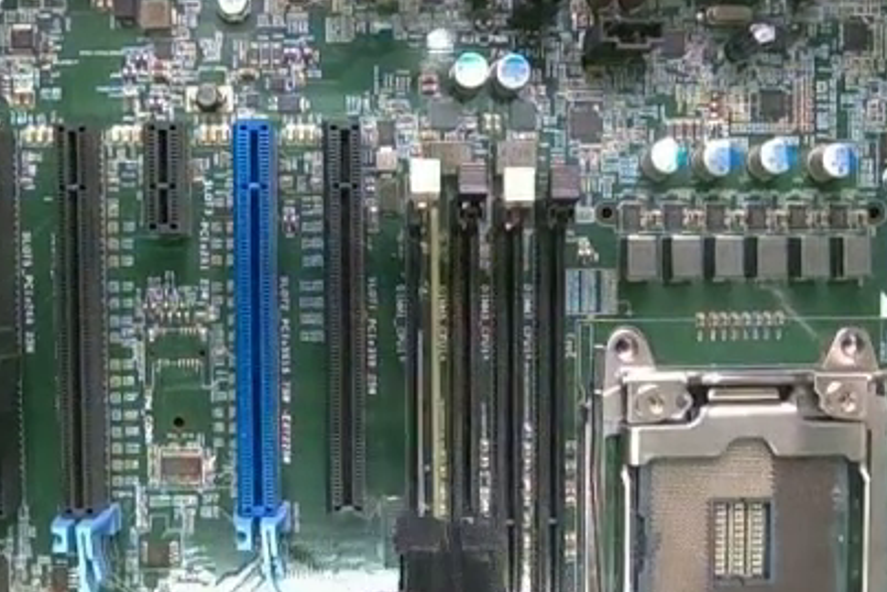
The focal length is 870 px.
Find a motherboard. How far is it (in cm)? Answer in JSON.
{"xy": [196, 181], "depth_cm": 20.6}
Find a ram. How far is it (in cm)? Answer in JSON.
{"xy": [436, 359], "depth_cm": 20.7}
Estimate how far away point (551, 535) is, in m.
0.209
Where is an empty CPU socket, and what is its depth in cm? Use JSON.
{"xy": [740, 500], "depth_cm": 21.0}
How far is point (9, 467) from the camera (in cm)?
20.2
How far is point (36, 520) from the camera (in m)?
0.207
